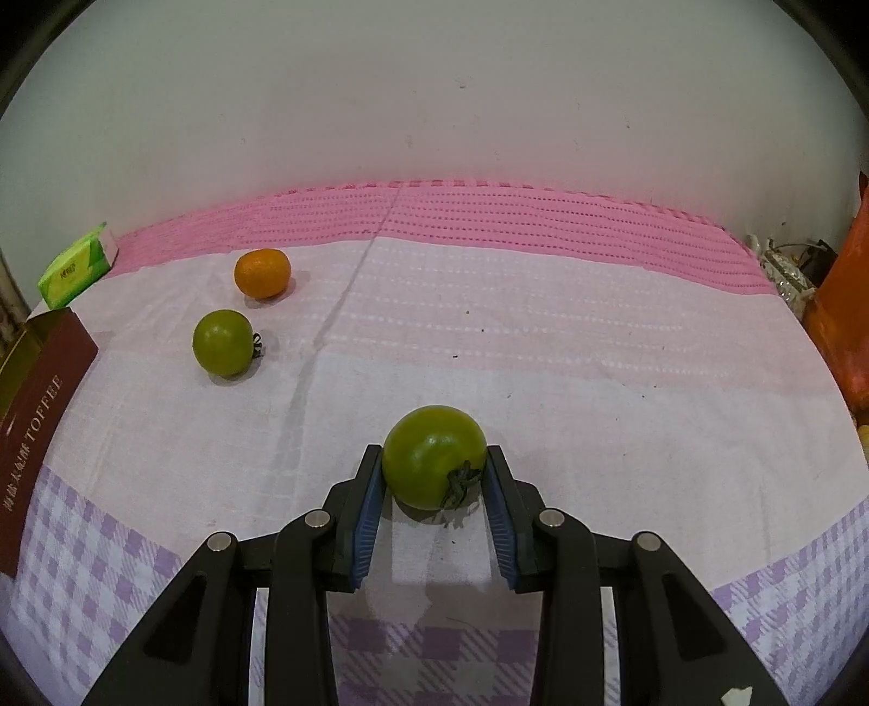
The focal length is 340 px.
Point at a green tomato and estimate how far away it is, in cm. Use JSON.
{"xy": [429, 442], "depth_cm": 10.2}
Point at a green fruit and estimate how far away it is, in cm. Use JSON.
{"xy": [224, 334], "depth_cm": 14.5}
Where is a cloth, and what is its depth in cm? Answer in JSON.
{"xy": [623, 346], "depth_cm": 17.6}
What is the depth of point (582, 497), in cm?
12.0
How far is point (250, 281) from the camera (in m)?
0.19
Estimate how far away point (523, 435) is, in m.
0.14
